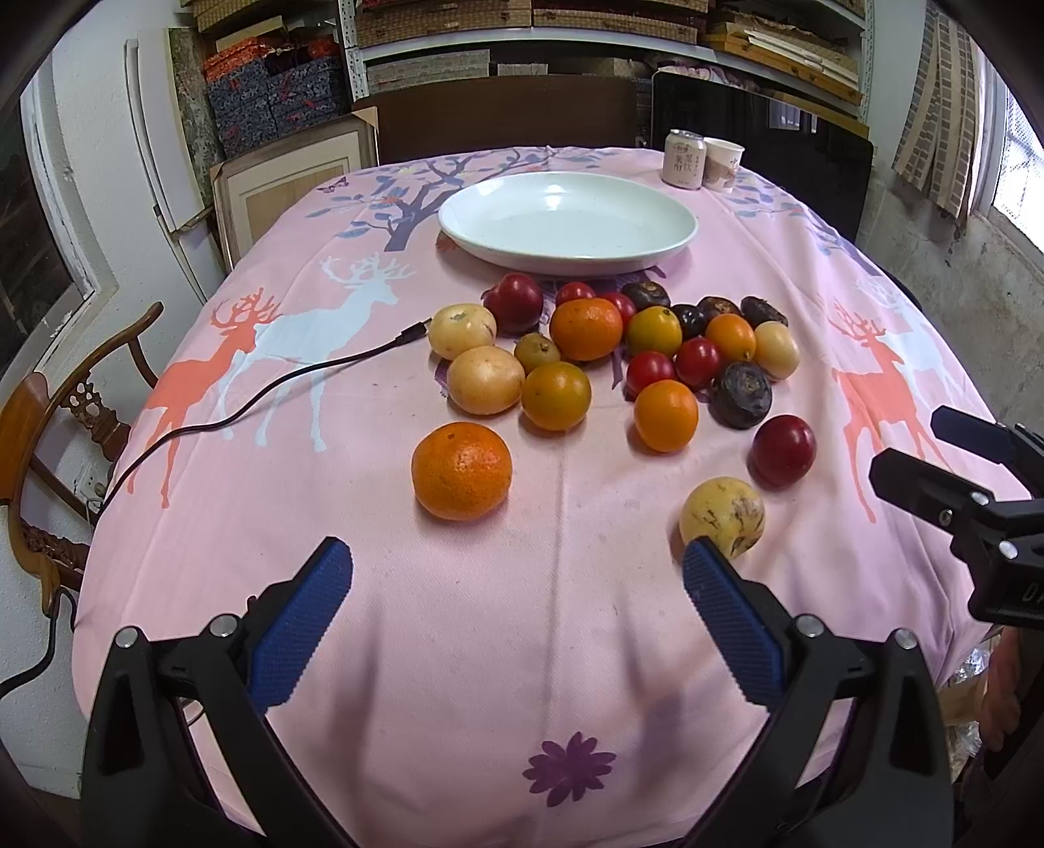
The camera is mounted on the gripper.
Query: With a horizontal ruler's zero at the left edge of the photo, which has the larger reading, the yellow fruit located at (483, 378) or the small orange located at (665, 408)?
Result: the small orange
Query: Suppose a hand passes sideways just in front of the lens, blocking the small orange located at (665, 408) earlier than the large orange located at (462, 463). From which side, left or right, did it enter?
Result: right
